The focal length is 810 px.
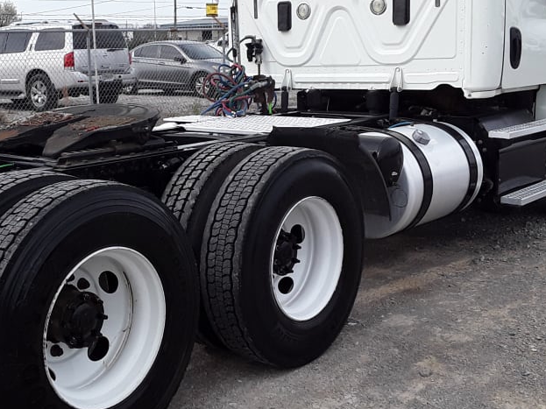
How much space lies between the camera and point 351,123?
5.48m

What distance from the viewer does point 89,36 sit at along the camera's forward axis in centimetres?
1248

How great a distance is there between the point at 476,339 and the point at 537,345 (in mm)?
289

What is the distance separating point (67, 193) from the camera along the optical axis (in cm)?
279

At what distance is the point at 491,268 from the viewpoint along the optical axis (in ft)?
18.5

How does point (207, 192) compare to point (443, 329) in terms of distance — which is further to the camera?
point (443, 329)

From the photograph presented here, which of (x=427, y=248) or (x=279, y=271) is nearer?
(x=279, y=271)

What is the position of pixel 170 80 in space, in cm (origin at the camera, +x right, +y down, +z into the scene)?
(-211, -256, 1646)

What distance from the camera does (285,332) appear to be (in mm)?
3721

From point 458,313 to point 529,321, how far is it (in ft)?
1.21

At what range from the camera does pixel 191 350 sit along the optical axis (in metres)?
3.32

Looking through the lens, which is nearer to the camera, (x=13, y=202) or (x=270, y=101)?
(x=13, y=202)

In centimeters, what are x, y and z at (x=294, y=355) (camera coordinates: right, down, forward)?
(9, 69, 381)

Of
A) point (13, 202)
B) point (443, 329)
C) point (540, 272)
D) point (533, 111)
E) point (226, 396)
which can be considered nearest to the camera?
point (13, 202)

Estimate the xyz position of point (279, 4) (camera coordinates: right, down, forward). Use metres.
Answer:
(0.04, -1.51, 6.08)

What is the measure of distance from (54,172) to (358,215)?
5.67 feet

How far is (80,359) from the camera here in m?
3.03

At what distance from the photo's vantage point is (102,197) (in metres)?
2.86

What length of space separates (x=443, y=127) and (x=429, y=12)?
2.61 feet

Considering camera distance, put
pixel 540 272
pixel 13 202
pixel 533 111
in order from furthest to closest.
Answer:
pixel 533 111 > pixel 540 272 > pixel 13 202

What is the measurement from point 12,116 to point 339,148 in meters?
8.61

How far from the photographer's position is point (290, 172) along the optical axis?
375cm

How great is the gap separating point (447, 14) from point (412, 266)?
1709 millimetres
